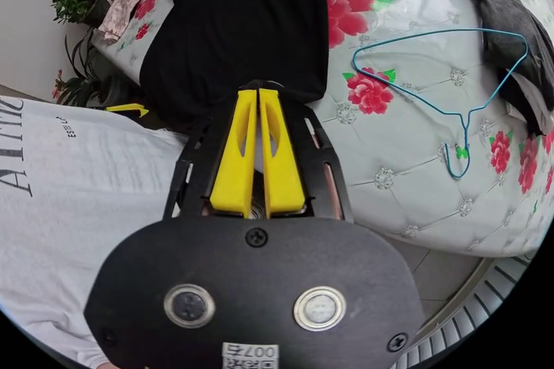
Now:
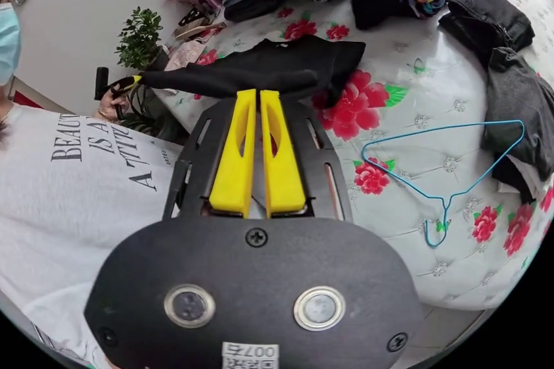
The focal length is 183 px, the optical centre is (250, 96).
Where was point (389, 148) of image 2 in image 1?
[385, 55]
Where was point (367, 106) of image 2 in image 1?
[350, 10]
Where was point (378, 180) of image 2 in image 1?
[379, 95]
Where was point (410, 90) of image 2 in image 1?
out of view
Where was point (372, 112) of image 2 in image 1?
[357, 17]
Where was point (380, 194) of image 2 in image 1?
[384, 113]
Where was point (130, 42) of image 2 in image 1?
out of view
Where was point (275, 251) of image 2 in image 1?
on the gripper
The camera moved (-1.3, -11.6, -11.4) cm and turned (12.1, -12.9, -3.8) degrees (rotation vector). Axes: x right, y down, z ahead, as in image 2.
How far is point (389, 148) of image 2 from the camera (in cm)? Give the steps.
In image 1: (385, 55)
Lens distortion: too large to triangulate
Estimated depth ≈ 32.7 cm
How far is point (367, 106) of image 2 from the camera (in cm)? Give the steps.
In image 1: (350, 10)
Lens distortion: too large to triangulate
Estimated depth ≈ 40.1 cm
